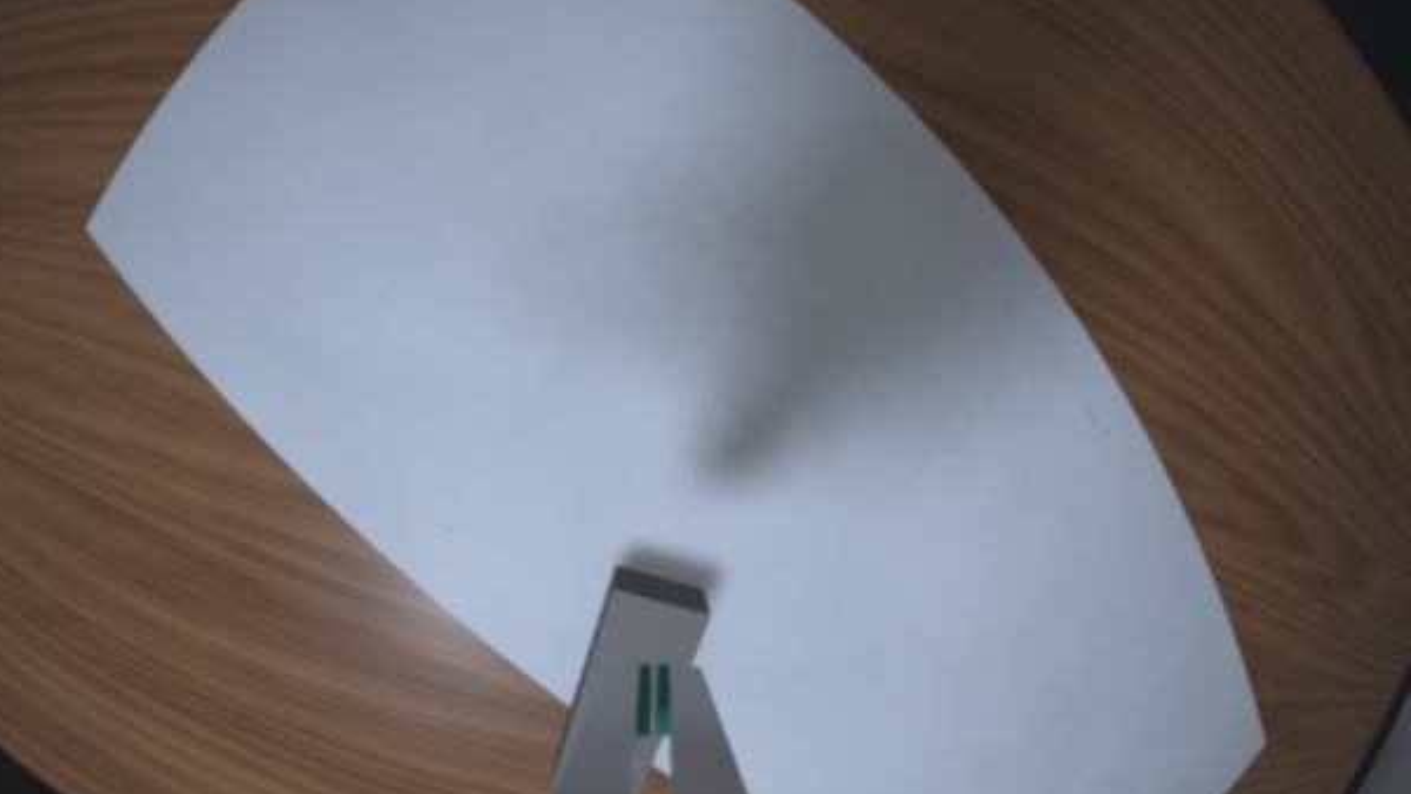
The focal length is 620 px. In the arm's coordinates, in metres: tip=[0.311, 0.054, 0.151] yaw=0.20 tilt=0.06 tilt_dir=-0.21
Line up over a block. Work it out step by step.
Block: at (637, 635)
Going straight down, the gripper lands at: (644, 562)
Error right in the image ≈ -0.003 m
Error up in the image ≈ -0.015 m
Image right, in the arm's axes = (cos(yaw), sin(yaw)) = (cos(0.20), sin(0.20)) = (0.980, 0.199)
Image up, in the arm's axes = (-sin(yaw), cos(yaw)) = (-0.199, 0.980)
Move = error right × image right + error up × image up = -0.003 × (0.980, 0.199) + (-0.015) × (-0.199, 0.980) = (0.000, -0.015) m
Target = tip + move = (0.311, 0.054) + (0.000, -0.015) = (0.311, 0.039) m
Length of the move = √(0.000² + (-0.015)²) = 0.015 m
Already lined up (within 0.02 m)? 0.015 < 0.02, so yes
